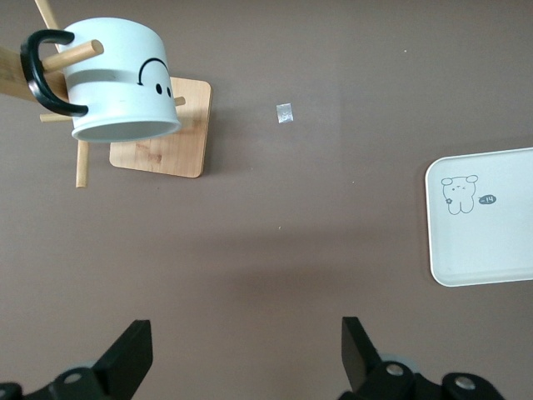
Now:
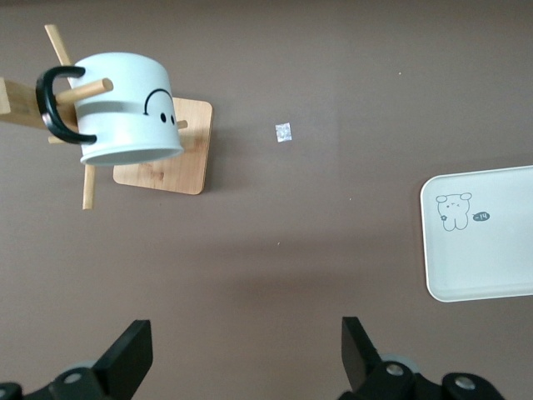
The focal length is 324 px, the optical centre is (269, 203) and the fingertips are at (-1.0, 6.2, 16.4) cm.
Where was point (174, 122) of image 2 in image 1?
[170, 95]
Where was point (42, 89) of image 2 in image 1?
[28, 54]
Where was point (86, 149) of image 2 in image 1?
[77, 121]
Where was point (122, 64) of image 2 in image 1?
[114, 30]
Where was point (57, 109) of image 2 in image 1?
[44, 77]
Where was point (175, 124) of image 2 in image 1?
[171, 98]
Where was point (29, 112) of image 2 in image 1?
[14, 79]
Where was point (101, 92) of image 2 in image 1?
[90, 56]
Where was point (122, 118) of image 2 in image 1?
[114, 88]
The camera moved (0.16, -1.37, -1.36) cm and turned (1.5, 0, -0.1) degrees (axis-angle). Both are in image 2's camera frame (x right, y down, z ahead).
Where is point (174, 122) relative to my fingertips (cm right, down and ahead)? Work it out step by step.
Match in image 1: (170, 95)
Lens distortion: small
Without the rotation = (170, 95) rotated by (-1.5, 0, 0.1) degrees = (171, 104)
Shift in y = 104 − 122 = -18 px
Pixels from centre = 104 − 203 = -99 px
Depth = (focal length × move down − pixels from centre × move ahead) / shift = (324 × (-1.37) − (-99) × (-1.36)) / (-18) = (-443.88 − 134.64) / (-18) = -578.52 / (-18) = 32.1 cm
Right of the camera = (x − centre x) × depth / focal length = (174 − 269) × 32.1 / 324 = -9.4 cm
Down from the camera = (y − centre y) × depth / focal length = (122 − 203) × 32.1 / 324 = -8.0 cm
From the fingertips = (right, down, depth) − fingertips = (-9.4, -8.0, 32.1) − (-1.0, 6.2, 16.4) = (-8.4, -14.2, 15.7) cm
Would closing now pinch that exact spot? no
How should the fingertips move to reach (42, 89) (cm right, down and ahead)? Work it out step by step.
Match in image 1: (28, 54)
Lens distortion: small
Without the rotation = (28, 54) rotated by (-1.5, 0, 0.1) degrees = (31, 64)
Shift in y = 64 − 89 = -25 px
Pixels from centre = 64 − 203 = -139 px
Depth = (focal length × move down − pixels from centre × move ahead) / shift = (324 × (-1.37) − (-139) × (-1.36)) / (-25) = (-443.88 − 189.04) / (-25) = -632.92 / (-25) = 25.3 cm
Right of the camera ≈ -17.9 cm
Down from the camera ≈ -9.0 cm
From the fingertips = (right, down, depth) − fingertips = (-17.9, -9.0, 25.3) − (-1.0, 6.2, 16.4) = (-16.9, -15.2, 8.9) cm
Would closing now pinch that exact spot? no
